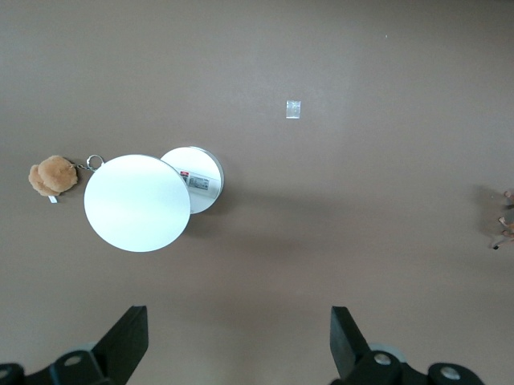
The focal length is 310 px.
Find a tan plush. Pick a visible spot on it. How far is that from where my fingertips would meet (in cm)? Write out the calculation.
Where the fingertips would meet: at (240, 313), depth ≈ 16.4 cm
Tan plush: at (52, 176), depth ≈ 52.4 cm
Ahead = object depth − fingertip depth = 52.4 − 16.4 = 36.0 cm
Right of the fingertips ≈ -34.1 cm
Down from the fingertips ≈ -9.5 cm
Distance = √(ahead² + right² + down²) = √(36.0² + (-34.1)² + (-9.5)²) = 50.5 cm
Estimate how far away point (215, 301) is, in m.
0.619
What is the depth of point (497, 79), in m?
0.532
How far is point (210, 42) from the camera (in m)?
0.523
